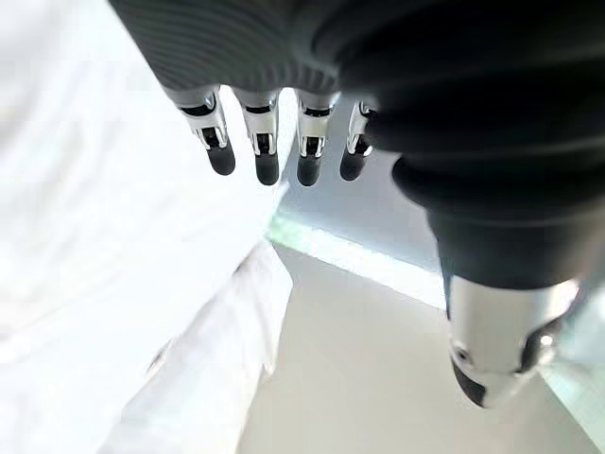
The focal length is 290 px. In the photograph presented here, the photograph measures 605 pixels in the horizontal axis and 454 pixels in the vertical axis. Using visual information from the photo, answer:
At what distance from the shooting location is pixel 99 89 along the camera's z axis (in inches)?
7.21

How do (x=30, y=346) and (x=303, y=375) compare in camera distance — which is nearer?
(x=30, y=346)

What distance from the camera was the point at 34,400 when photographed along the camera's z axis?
10.79 inches

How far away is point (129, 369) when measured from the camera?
17.22 inches

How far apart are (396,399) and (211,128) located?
0.969 meters

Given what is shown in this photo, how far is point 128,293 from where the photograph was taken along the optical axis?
0.332 m

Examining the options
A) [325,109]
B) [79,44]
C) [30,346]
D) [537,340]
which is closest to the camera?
[537,340]

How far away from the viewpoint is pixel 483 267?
2.67 inches

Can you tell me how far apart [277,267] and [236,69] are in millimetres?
1022

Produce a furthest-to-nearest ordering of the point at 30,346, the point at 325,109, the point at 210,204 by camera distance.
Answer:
the point at 210,204 > the point at 30,346 > the point at 325,109

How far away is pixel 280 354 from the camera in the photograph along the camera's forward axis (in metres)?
0.863

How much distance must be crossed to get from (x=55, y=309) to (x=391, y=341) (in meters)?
0.990

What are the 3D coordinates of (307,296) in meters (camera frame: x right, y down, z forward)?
(0.000, 0.188, 1.066)

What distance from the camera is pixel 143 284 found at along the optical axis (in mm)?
355

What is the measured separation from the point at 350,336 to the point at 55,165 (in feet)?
3.107

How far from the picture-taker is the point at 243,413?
0.622 metres

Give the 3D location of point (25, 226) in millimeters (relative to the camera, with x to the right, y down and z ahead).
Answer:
(-173, -11, 180)

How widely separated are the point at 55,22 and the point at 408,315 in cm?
122.4

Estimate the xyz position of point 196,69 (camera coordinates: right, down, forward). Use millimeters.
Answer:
(-29, -46, 77)

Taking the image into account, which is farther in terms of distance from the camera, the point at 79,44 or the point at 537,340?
the point at 79,44

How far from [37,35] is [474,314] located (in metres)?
0.225

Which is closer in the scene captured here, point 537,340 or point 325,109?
point 537,340

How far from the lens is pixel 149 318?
42.2 centimetres
